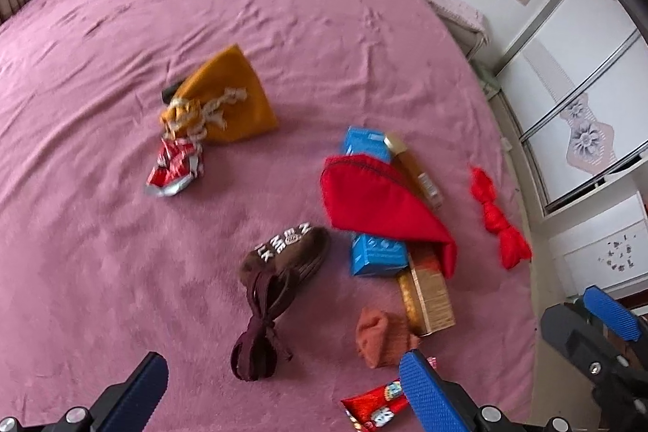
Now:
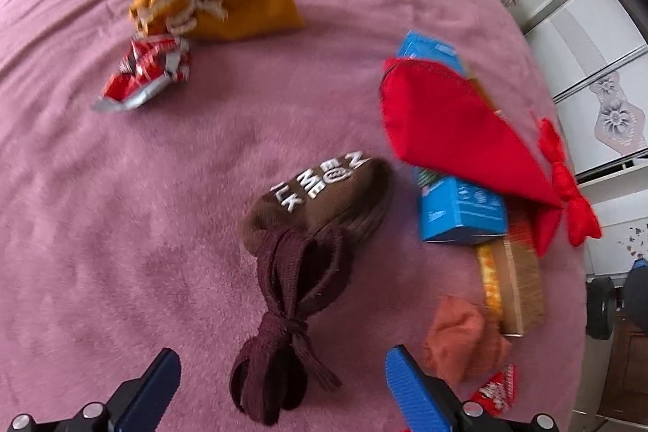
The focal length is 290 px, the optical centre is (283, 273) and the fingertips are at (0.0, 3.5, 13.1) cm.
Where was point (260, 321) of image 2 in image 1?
[248, 322]
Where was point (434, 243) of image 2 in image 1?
[362, 276]
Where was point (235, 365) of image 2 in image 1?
[233, 350]
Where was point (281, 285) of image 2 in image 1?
[259, 300]
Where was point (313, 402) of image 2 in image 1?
[282, 376]
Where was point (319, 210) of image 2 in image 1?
[282, 260]
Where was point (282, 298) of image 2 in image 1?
[259, 307]
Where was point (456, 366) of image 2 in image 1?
[373, 352]
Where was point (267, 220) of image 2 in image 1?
[252, 266]
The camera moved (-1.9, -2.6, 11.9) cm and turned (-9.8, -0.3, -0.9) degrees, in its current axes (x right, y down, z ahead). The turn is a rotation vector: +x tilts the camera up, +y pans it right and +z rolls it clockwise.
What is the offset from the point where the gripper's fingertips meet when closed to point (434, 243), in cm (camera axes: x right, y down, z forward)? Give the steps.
Match in image 1: (362, 276)
Lens distortion: too large to triangulate
Depth ≈ 18.4 cm
Right of the camera ≈ 10.7 cm
Down from the camera ≈ -2.1 cm
From the fingertips = (right, down, depth) − fingertips = (10.7, -2.1, 18.4) − (0.0, 3.5, 13.1) = (10.7, -5.6, 5.3) cm
Between the fingers? no
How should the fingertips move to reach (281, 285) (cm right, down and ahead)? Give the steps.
Match in image 1: (259, 300)
Lens distortion: small
Without the rotation = (259, 300) rotated by (9.8, 0.3, 0.9) degrees = (261, 250)
Disparity in y = 250 − 285 = -35 px
Pixels from centre = 250 − 273 = -23 px
Depth = (focal length × move down − pixels from centre × move ahead) ÷ disparity = (290 × (-2.6) − (-23) × 11.9) ÷ (-35) = (-754 − (-273.7)) ÷ (-35) = -480.3 ÷ (-35) = 13.7 cm
Right of the camera = (x − centre x) × depth ÷ focal length = (281 − 283) × 13.7 ÷ 290 = -0.1 cm
Down from the camera = (y − centre y) × depth ÷ focal length = (285 − 273) × 13.7 ÷ 290 = 0.6 cm
From the fingertips = (right, down, depth) − fingertips = (-0.1, 0.6, 13.7) − (0.0, 3.5, 13.1) = (-0.1, -2.9, 0.6) cm
Between the fingers? no
